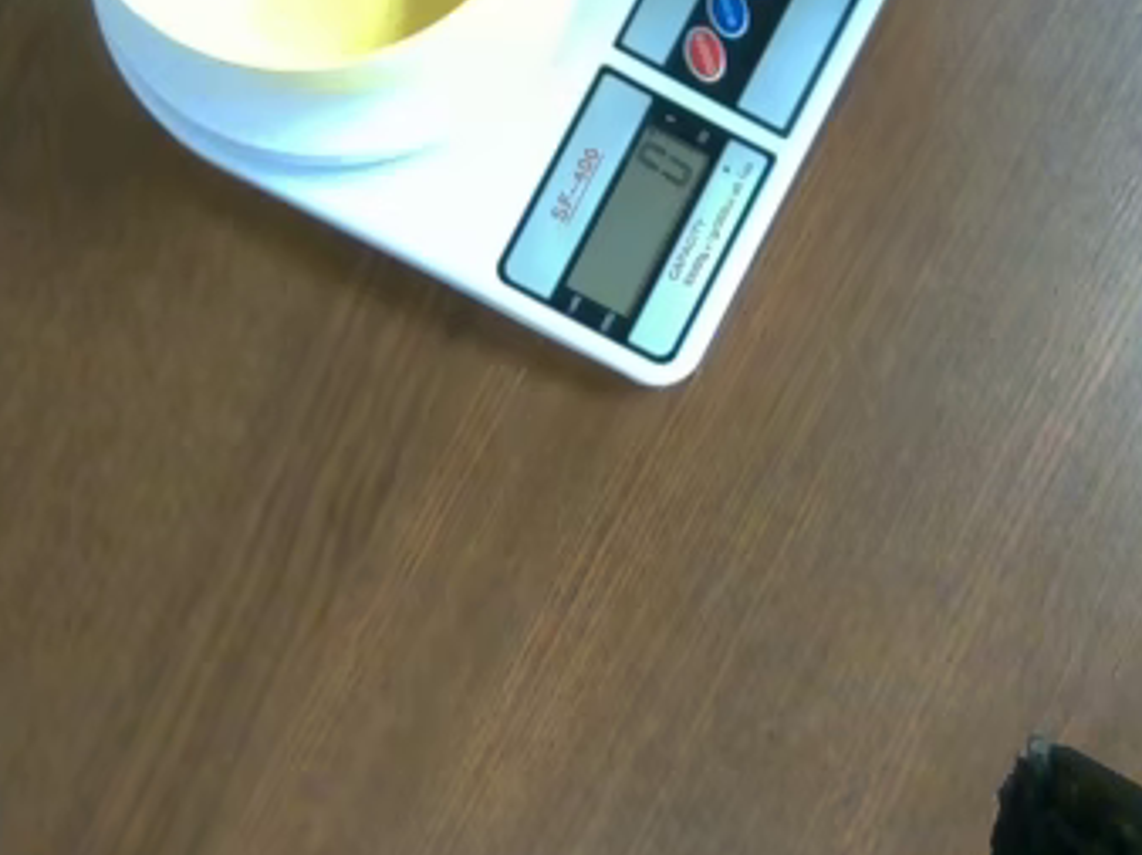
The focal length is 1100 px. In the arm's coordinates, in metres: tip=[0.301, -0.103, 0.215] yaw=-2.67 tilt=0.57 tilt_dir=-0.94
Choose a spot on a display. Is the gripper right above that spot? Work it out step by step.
Display: at (657, 187)
Spot straight below the gripper: (580, 603)
Offset right in the picture ≈ 0.022 m
Offset up in the picture ≈ 0.117 m
Picture right, in the arm's axes = (cos(yaw), sin(yaw)) = (cos(-2.67), sin(-2.67)) = (-0.891, -0.454)
Picture up, in the arm's axes = (-sin(yaw), cos(yaw)) = (0.454, -0.891)
Move = offset right * picture right + offset up * picture up = 0.022 * (-0.891, -0.454) + 0.117 * (0.454, -0.891) = (0.034, -0.114) m
Target = tip + move = (0.301, -0.103) + (0.034, -0.114) = (0.335, -0.217) m
Length of the move = sqrt(0.034^2 + (-0.114)^2) = 0.119 m
Lined up (within 0.02 m)? 0.119 >= 0.02, so no
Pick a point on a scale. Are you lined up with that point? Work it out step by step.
Scale: at (589, 204)
Spot straight below the gripper: (580, 603)
Offset right in the picture ≈ 0.003 m
Offset up in the picture ≈ 0.112 m
Picture right, in the arm's axes = (cos(yaw), sin(yaw)) = (cos(-2.67), sin(-2.67)) = (-0.891, -0.454)
Picture up, in the arm's axes = (-sin(yaw), cos(yaw)) = (0.454, -0.891)
Move = offset right * picture right + offset up * picture up = 0.003 * (-0.891, -0.454) + 0.112 * (0.454, -0.891) = (0.048, -0.101) m
Target = tip + move = (0.301, -0.103) + (0.048, -0.101) = (0.349, -0.204) m
Length of the move = sqrt(0.048^2 + (-0.101)^2) = 0.112 m
Lined up (within 0.02 m)? 0.112 >= 0.02, so no
